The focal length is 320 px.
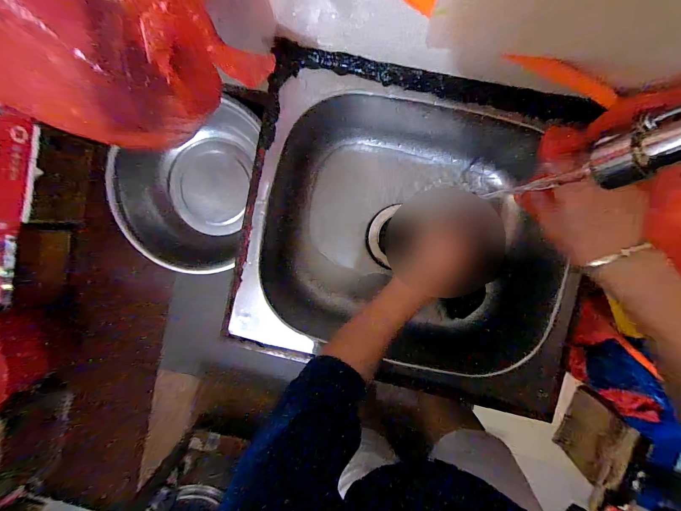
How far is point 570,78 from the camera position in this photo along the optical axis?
338 millimetres

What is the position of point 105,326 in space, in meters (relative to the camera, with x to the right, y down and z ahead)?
(-0.246, 0.075, 0.331)

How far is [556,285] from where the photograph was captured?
39.7cm

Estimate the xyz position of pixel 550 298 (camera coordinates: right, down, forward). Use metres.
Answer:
(0.265, 0.055, 0.398)

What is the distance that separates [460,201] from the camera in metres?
0.452

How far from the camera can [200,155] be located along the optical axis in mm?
761

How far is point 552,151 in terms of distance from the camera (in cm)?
37.8

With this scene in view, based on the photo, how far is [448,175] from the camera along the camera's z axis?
0.520 meters

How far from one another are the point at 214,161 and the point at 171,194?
0.512 ft

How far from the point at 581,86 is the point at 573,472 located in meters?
0.844

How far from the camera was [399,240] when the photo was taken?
44.0 cm

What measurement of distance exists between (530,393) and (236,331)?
373 mm

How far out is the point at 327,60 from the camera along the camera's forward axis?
385mm

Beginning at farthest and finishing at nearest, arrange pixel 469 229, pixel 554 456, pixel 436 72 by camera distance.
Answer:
pixel 554 456 → pixel 469 229 → pixel 436 72

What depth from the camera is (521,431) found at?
81.3 centimetres

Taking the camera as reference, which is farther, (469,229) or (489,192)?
(489,192)

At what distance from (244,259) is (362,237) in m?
0.203

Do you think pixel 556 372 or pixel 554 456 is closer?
pixel 556 372

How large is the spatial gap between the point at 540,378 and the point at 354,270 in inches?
11.40

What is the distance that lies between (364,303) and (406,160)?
0.263m

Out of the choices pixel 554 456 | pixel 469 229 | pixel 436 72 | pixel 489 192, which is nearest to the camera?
pixel 436 72

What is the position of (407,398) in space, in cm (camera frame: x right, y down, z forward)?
(8.3, 17.7, 39.1)

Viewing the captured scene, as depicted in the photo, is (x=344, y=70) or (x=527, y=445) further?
(x=527, y=445)
